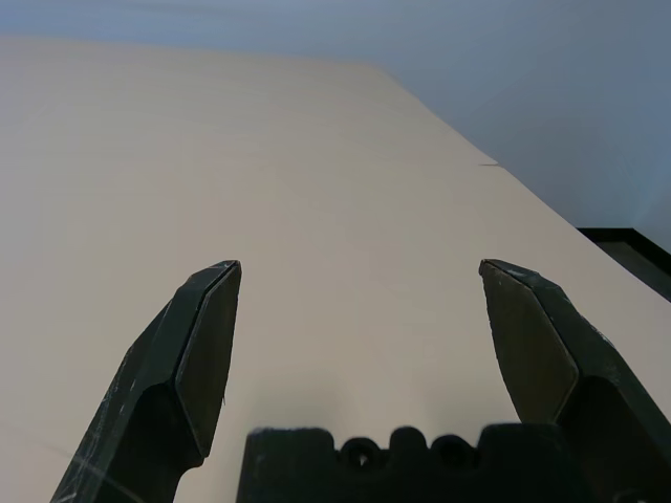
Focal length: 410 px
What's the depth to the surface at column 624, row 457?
6.9cm.

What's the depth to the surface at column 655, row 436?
6.4cm.

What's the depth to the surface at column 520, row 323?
9.9cm.

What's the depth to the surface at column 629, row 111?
108.9cm.

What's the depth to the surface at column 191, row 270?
25.0cm.

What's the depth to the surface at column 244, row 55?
79.2cm.

